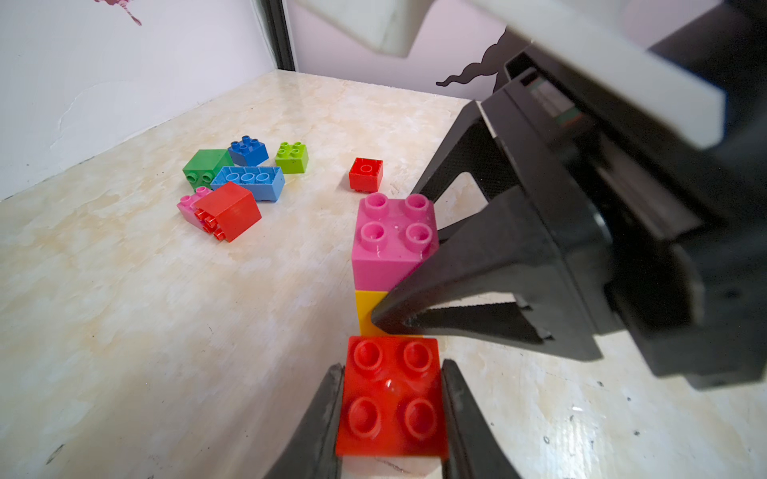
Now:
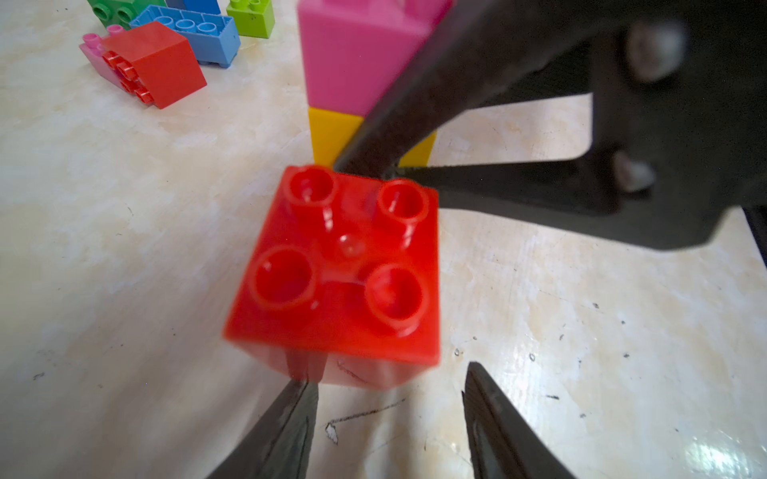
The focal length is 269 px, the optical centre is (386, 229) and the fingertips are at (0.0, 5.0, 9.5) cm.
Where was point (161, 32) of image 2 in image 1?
[234, 189]
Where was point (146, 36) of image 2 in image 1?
[223, 195]
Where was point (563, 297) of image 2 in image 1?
[568, 378]
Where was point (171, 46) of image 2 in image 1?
[240, 199]
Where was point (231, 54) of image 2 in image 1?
[279, 191]
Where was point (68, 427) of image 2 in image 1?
out of view
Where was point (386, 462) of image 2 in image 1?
out of view
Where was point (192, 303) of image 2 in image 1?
[259, 407]
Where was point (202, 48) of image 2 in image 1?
[259, 192]
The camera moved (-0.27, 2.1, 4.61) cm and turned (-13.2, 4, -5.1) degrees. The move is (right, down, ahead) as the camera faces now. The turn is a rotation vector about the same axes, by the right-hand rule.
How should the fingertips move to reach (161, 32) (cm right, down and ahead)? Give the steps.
In image 1: (234, 189)
Lens distortion: small, but non-square pixels can throw off triangulation
Depth by eye ≈ 18.2 cm
Right of the camera ≈ -15.3 cm
Down from the camera ≈ -12.5 cm
Offset = (right, down, depth) − fingertips = (-15.3, -12.5, 18.2) − (0.0, 5.0, 9.5) = (-15.3, -17.5, 8.7) cm
Would closing now pinch that exact spot? no
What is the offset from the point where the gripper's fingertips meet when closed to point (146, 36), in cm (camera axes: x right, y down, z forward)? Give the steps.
In image 1: (223, 195)
Lens distortion: small, but non-square pixels can throw off triangulation
Depth by eye ≈ 17.8 cm
Right of the camera ≈ -16.0 cm
Down from the camera ≈ -12.0 cm
Offset = (right, down, depth) − fingertips = (-16.0, -12.0, 17.8) − (0.0, 5.0, 9.5) = (-16.0, -17.0, 8.3) cm
Would closing now pinch that exact spot? no
